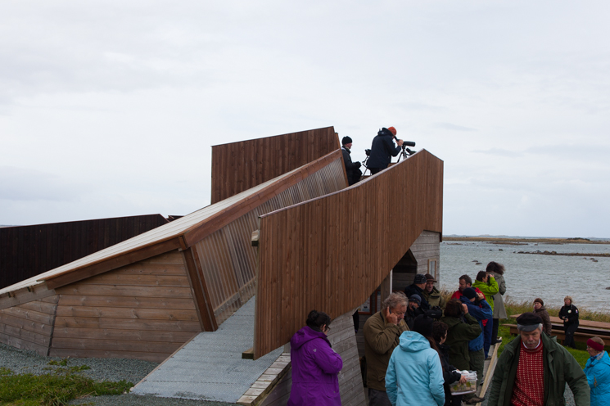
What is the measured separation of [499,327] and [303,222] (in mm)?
13121

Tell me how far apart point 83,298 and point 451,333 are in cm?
526

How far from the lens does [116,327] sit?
855 cm

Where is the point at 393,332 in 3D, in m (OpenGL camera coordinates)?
(0.84, -1.24, -5.66)

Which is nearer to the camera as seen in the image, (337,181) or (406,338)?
(406,338)

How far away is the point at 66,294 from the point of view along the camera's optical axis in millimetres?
8793

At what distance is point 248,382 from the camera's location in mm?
6687

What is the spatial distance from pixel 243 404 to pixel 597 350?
4063 mm

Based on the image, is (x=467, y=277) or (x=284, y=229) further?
(x=467, y=277)

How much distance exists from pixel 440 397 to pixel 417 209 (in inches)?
338

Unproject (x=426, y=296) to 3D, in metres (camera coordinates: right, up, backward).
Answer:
(1.85, -1.44, -9.09)

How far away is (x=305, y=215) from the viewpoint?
739cm

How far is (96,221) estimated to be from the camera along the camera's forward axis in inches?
651

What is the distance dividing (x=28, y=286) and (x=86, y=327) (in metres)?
1.31

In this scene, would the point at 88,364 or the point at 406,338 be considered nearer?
the point at 406,338

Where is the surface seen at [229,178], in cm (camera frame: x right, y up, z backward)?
(-193, 60, -1541)

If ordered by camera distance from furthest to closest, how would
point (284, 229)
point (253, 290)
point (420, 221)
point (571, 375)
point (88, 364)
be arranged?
point (420, 221)
point (253, 290)
point (88, 364)
point (284, 229)
point (571, 375)

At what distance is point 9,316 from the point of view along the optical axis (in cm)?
943

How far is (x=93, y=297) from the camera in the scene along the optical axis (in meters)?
8.67

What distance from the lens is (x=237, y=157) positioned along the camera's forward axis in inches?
605

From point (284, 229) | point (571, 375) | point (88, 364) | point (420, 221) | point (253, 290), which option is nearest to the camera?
point (571, 375)

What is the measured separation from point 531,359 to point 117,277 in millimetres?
5910

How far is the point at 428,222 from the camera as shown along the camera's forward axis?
14.8 meters
